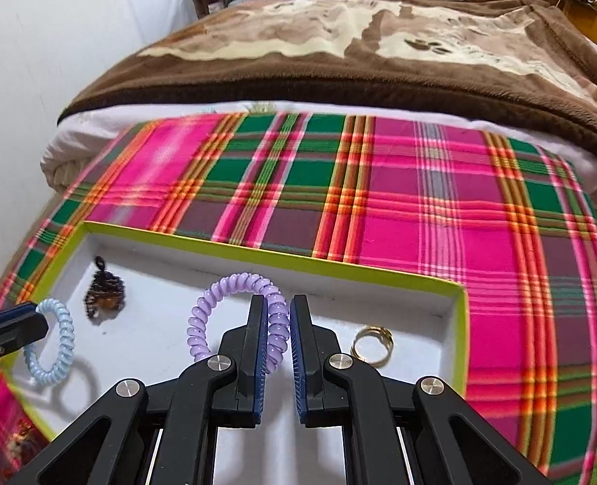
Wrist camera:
Say the depth of pixel (343, 395).
1: 0.07 meters
2: 0.04 meters
-> 1
Of pixel (120, 121) and pixel (188, 207), which has the smaller depth?
1: pixel (188, 207)
2: pixel (120, 121)
-> 1
Out of pixel (99, 38) and pixel (317, 183), which one is the farther away?
1: pixel (99, 38)
2: pixel (317, 183)
-> 1
What's the distance to pixel (510, 296) from the camera position?
1: 0.10 meters
2: 0.07 meters
3: 0.15 meters
-> 3
